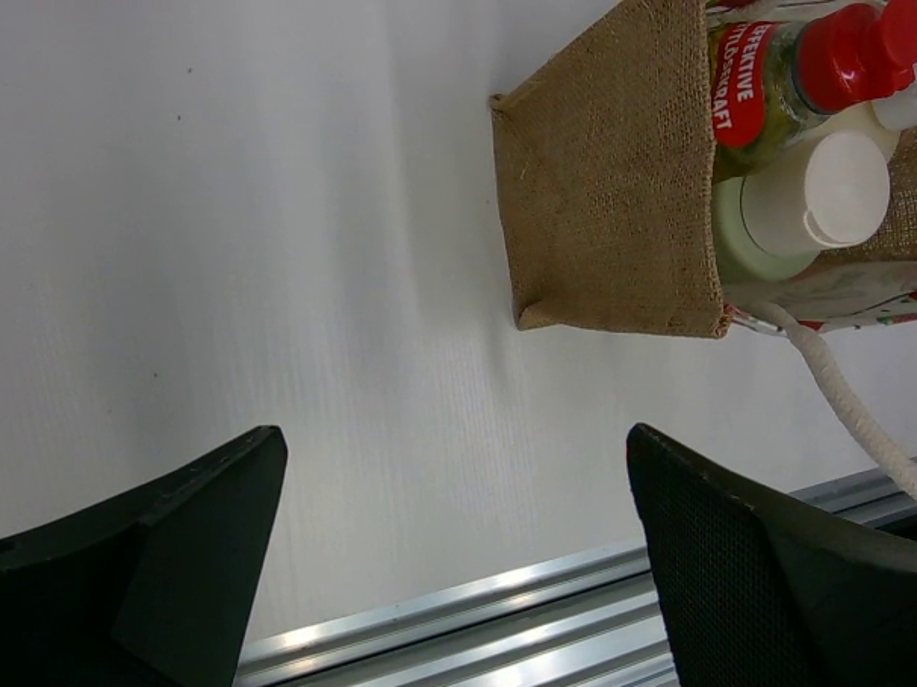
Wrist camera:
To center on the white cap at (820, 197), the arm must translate right.
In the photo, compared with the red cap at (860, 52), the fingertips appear lower.
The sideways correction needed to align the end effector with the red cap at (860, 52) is 12.4 cm right.
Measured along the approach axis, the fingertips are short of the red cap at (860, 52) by 10.7 cm.
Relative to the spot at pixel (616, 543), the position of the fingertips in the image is higher.
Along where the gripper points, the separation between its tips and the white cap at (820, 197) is 12.3 cm.
